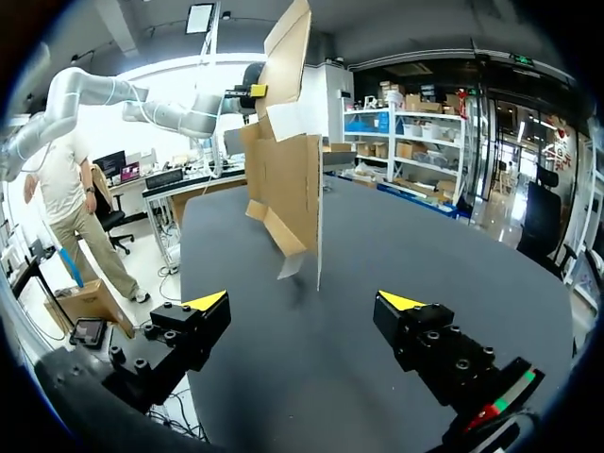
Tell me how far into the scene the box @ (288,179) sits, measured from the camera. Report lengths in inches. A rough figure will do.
11 in

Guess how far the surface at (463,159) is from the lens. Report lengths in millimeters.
1752 mm

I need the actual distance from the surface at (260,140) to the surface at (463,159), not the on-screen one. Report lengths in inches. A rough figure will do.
101 in

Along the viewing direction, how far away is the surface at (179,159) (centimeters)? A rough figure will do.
252 cm

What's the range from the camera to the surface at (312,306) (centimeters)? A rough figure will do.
24 cm

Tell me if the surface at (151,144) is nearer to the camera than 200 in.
yes

